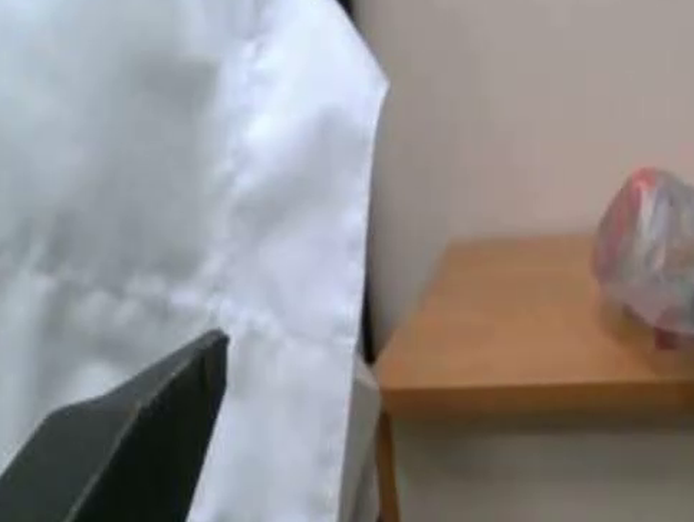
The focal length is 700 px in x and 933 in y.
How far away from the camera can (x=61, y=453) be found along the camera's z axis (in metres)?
0.091

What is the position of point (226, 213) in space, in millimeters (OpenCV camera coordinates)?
(-30, -9, 189)

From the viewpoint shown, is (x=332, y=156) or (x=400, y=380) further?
(x=400, y=380)

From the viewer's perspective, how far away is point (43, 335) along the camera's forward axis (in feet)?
0.599

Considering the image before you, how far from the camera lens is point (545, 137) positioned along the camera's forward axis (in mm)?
706

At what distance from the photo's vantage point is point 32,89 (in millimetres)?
183

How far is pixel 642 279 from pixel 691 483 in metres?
0.102

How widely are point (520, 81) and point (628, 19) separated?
0.113 m

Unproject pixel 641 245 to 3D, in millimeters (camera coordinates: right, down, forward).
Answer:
(209, -9, 477)

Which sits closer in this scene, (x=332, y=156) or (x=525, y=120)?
(x=332, y=156)

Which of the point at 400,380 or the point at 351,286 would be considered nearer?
the point at 351,286

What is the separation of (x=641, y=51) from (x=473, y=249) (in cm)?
22.0

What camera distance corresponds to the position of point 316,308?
17.8 cm

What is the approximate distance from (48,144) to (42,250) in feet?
0.064

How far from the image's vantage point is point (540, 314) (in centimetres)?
50.0

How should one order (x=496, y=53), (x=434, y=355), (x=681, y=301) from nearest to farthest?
(x=681, y=301) < (x=434, y=355) < (x=496, y=53)

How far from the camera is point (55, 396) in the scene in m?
0.183

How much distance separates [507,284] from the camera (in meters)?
0.578

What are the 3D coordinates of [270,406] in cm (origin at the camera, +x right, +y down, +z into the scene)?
(-1.9, 2.8, 18.2)

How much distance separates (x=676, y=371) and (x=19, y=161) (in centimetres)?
33.6

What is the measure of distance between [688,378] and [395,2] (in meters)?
0.459

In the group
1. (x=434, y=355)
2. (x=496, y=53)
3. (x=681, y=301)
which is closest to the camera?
(x=681, y=301)

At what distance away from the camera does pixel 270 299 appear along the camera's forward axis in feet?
0.605
